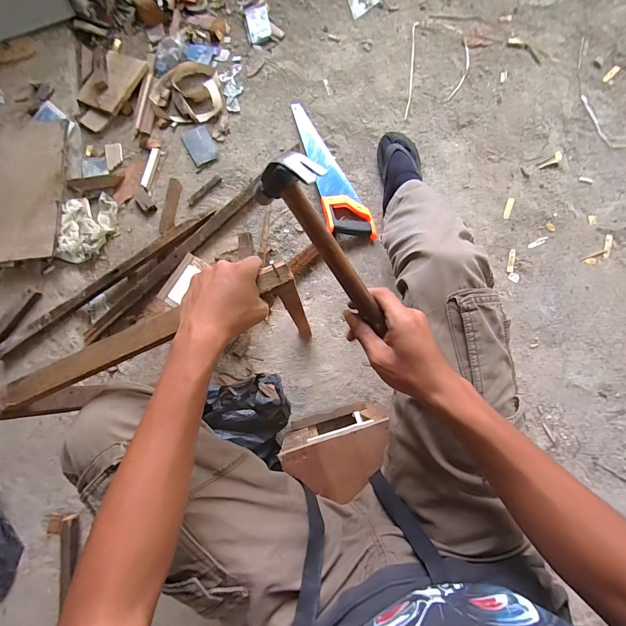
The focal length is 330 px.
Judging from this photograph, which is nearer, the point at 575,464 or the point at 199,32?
the point at 575,464

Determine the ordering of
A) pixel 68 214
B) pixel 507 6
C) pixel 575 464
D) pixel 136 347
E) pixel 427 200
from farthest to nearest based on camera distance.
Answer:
pixel 507 6
pixel 68 214
pixel 575 464
pixel 427 200
pixel 136 347

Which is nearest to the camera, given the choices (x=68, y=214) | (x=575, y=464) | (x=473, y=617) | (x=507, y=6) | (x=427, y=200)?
(x=473, y=617)

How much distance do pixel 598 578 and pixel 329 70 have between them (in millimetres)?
1118

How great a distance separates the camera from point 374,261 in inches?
31.67

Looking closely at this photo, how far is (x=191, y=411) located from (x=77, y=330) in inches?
25.85

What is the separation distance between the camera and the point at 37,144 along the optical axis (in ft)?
2.675

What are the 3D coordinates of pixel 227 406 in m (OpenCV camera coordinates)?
(-0.169, 0.185, 0.645)

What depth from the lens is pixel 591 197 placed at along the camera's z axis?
32.11 inches

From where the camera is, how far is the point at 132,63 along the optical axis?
90.2cm

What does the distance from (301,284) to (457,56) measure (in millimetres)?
771

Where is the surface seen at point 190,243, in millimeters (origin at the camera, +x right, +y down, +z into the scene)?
(-302, -171, 806)

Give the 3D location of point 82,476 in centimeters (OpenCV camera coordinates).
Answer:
(-25.7, 18.3, 36.4)

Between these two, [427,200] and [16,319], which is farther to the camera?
[16,319]

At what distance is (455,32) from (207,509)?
125.4cm

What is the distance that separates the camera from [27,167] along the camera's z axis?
0.797 meters

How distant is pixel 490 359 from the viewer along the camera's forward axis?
37.7 centimetres

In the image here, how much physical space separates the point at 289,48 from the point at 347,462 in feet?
3.526

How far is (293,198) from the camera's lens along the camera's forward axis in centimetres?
31.7

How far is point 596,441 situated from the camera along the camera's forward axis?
0.718m

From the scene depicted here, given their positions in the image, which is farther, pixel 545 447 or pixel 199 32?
pixel 199 32

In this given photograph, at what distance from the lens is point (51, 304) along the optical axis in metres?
0.788

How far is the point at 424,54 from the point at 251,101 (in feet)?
1.630
